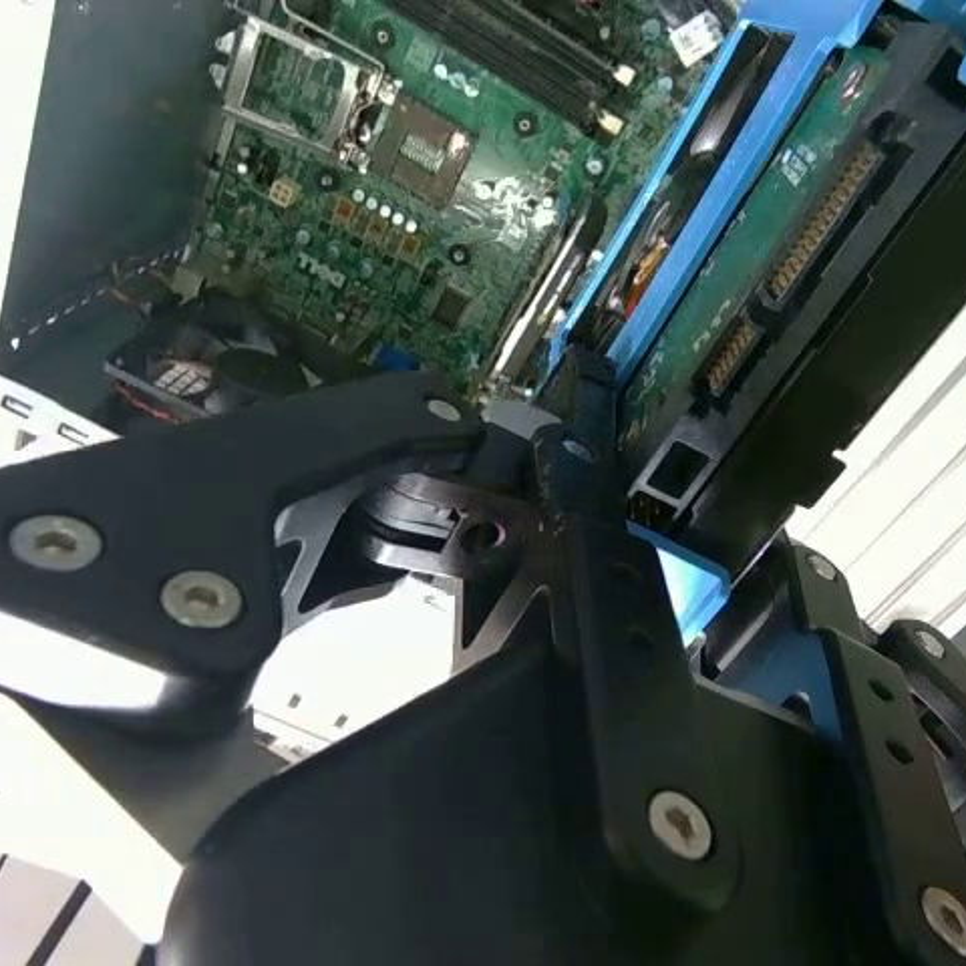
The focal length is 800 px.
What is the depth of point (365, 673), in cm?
61.6
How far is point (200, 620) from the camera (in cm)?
6.5
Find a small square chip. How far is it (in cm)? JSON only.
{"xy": [421, 151], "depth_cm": 39.1}
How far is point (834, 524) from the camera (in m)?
0.518
